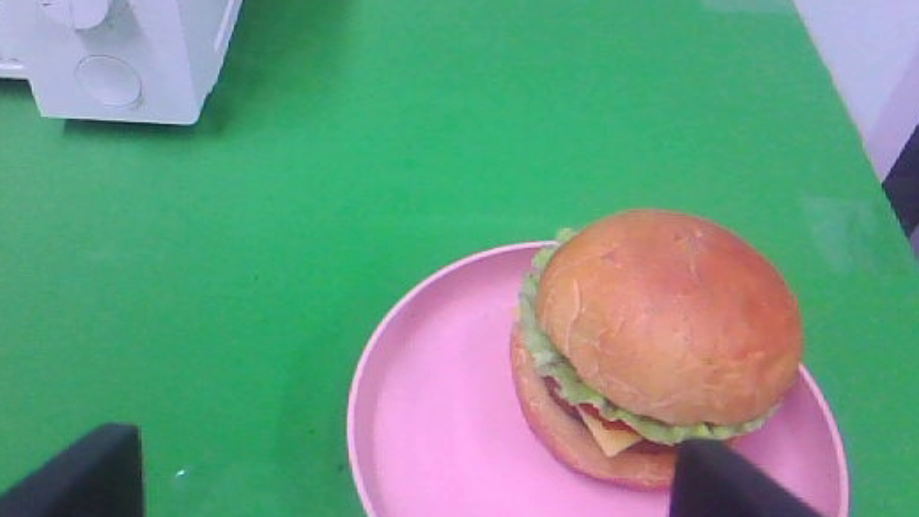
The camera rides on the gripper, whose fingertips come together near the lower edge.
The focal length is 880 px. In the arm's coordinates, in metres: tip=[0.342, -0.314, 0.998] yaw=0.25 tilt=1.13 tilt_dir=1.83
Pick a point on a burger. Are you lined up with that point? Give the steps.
Burger: at (657, 333)
Spot straight below the gripper: below the picture
Gap right in the picture ≈ 0.091 m
Gap up in the picture ≈ 0.146 m
Picture right, in the arm's axes = (cos(yaw), sin(yaw)) = (cos(0.25), sin(0.25)) = (0.969, 0.247)
Picture up, in the arm's axes = (-sin(yaw), cos(yaw)) = (-0.247, 0.969)
Move = gap right * picture right + gap up * picture up = 0.091 * (0.969, 0.247) + 0.146 * (-0.247, 0.969) = (0.052, 0.164) m
Target = tip + move = (0.342, -0.314) + (0.052, 0.164) = (0.394, -0.150) m
Length of the move = sqrt(0.052^2 + 0.164^2) = 0.172 m
Lined up (within 0.02 m)? 0.172 >= 0.02, so no
